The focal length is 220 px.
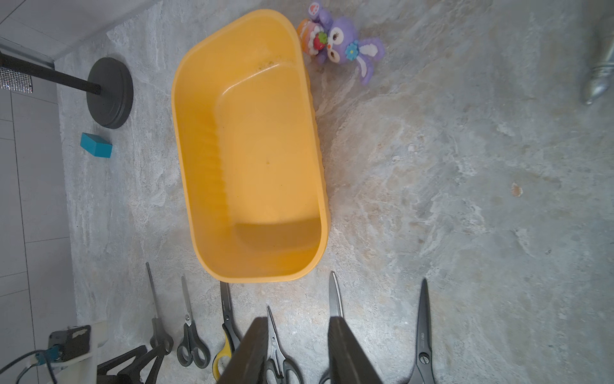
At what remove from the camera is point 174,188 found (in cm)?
36.4

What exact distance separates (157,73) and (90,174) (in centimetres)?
27.2

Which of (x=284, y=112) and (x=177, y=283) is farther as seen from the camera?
(x=177, y=283)

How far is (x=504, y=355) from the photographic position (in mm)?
203

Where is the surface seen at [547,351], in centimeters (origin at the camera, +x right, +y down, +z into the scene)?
(22.3, 12.3, 19.1)

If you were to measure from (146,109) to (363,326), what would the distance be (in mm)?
467

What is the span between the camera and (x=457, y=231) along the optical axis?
0.696 ft

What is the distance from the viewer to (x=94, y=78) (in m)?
0.403

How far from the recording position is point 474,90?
7.90 inches

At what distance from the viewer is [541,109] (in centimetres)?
18.4

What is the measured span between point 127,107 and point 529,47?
21.56 inches

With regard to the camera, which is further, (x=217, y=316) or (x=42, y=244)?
(x=42, y=244)

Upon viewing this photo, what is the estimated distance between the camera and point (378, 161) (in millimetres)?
236

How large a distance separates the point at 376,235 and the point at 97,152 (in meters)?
0.519

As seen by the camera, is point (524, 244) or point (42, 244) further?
point (42, 244)

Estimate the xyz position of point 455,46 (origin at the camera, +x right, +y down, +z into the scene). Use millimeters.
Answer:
(150, -137, 204)

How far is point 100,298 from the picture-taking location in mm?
470

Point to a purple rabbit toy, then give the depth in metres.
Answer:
(339, 43), 0.216 metres
